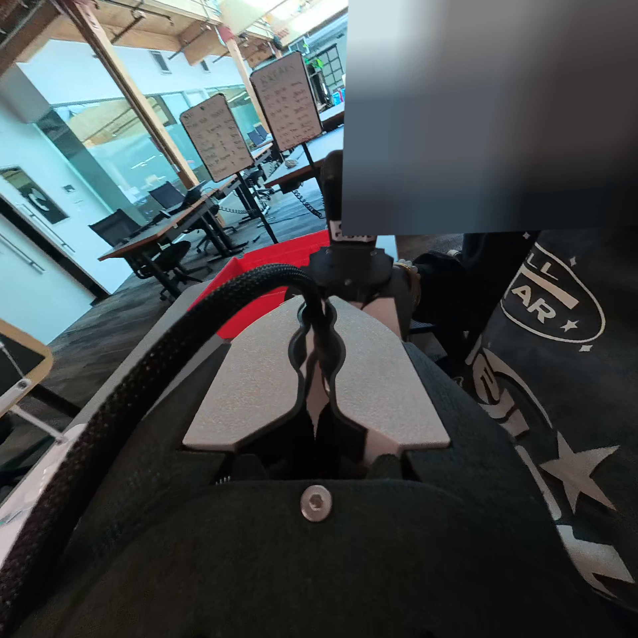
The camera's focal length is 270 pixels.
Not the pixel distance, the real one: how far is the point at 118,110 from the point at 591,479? Around 278.3 inches.
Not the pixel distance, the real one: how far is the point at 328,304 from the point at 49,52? Around 269.3 inches.
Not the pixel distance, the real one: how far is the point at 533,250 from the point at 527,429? Around 6.5 inches.
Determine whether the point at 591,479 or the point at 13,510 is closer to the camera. The point at 591,479 is closer to the camera.
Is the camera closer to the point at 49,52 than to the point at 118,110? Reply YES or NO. YES
